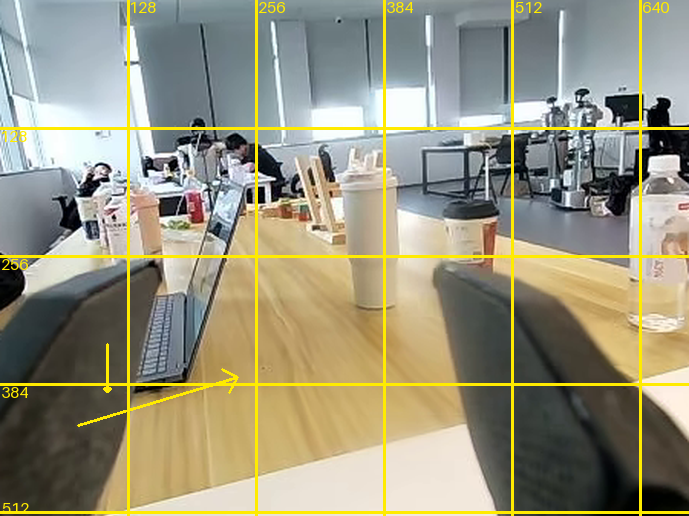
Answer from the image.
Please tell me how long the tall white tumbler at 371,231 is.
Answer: 221 millimetres
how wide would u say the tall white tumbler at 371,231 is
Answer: 71 millimetres
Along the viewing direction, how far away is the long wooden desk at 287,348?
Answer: 551 millimetres
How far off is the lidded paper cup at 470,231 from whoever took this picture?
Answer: 627 millimetres
